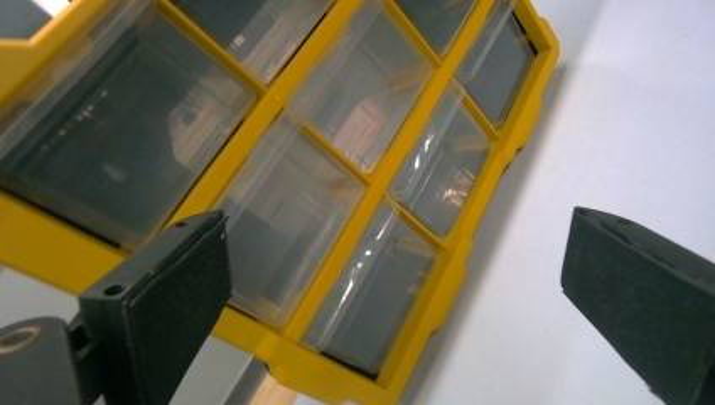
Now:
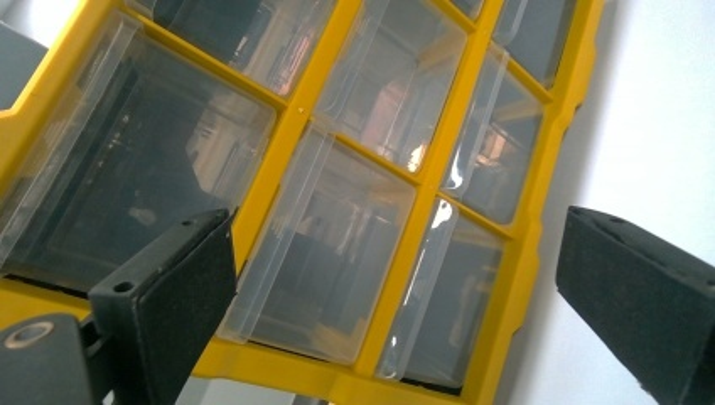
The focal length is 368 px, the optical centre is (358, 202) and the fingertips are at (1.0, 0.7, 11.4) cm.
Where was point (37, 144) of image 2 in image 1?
[44, 75]
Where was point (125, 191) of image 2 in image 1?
[102, 145]
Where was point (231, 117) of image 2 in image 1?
[216, 94]
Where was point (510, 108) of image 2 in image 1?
[463, 140]
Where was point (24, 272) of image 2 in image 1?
[3, 183]
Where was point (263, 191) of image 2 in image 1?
[227, 164]
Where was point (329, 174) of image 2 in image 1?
[292, 161]
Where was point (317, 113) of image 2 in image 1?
[291, 104]
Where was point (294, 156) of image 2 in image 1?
[262, 137]
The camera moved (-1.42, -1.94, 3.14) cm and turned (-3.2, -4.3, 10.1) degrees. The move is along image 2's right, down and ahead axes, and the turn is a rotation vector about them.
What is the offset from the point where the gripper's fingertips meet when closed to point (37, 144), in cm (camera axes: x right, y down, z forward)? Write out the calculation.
In image 1: (44, 75)
Lens distortion: small
With the camera's turn undone = (44, 75) rotated by (3.2, 4.3, -10.1) degrees = (66, 113)
Parallax in y = 113 - 144 = -31 px
Pixels from centre = 113 - 202 = -89 px
Depth = (focal length * move down - pixels from centre * move ahead) / parallax = (368 * (-1.94) - (-89) * 3.14) / (-31) = (-713.92 - (-279.46)) / (-31) = -434.46 / (-31) = 14.0 cm
Right of the camera ~ -12.4 cm
Down from the camera ~ -2.2 cm
From the fingertips = (right, down, depth) - fingertips = (-12.4, -2.2, 14.0) - (1.0, 0.7, 11.4) = (-13.4, -2.9, 2.6) cm
Between the fingers? no
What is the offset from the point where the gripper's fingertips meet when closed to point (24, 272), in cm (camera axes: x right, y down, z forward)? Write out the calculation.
In image 1: (3, 183)
Lens distortion: small
With the camera's turn undone = (3, 183) rotated by (3.2, 4.3, -10.1) degrees = (53, 221)
Parallax in y = 221 - 272 = -51 px
Pixels from centre = 221 - 202 = 19 px
Depth = (focal length * move down - pixels from centre * move ahead) / parallax = (368 * (-1.94) - 19 * 3.14) / (-51) = (-713.92 - 59.66) / (-51) = -773.58 / (-51) = 15.2 cm
Right of the camera ~ -14.0 cm
Down from the camera ~ 2.9 cm
From the fingertips = (right, down, depth) - fingertips = (-14.0, 2.9, 15.2) - (1.0, 0.7, 11.4) = (-15.0, 2.2, 3.8) cm
Between the fingers? no
